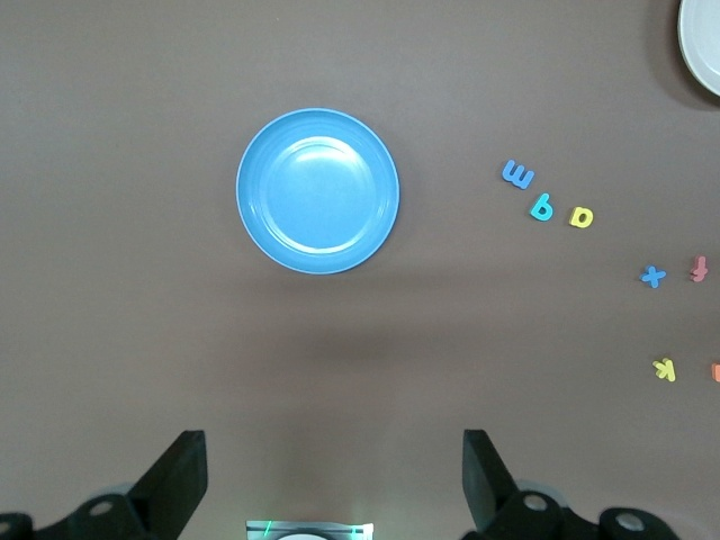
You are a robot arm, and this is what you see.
From where the picture was taken, point (x=354, y=151) is about 21 inches away.
From where the picture was taken, point (x=181, y=52) is about 20 inches away.
From where the picture was taken, point (x=156, y=440) is about 25 inches away.
From where the picture was taken, point (x=217, y=396) is about 24 inches away.
From where the picture was taken, point (x=99, y=54) is about 20 inches away.
From where the picture was taken, point (x=318, y=185) is about 21 inches away.
Looking through the camera, point (x=698, y=252) is about 22 inches away.
